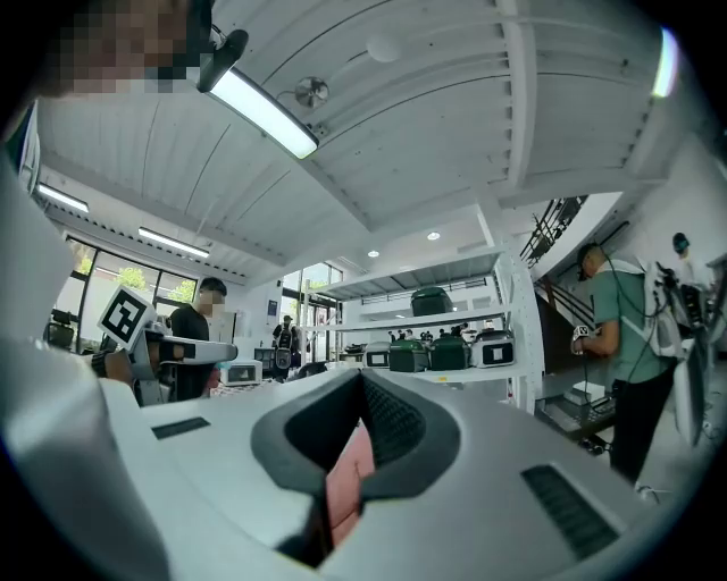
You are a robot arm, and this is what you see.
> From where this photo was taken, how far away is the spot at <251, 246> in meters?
Approximately 2.67 metres.
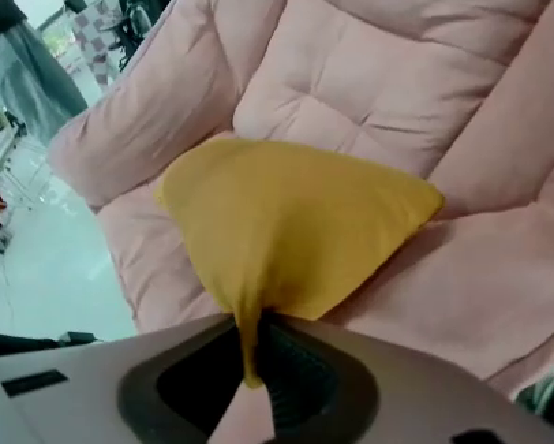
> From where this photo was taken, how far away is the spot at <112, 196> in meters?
Approximately 0.34 metres.
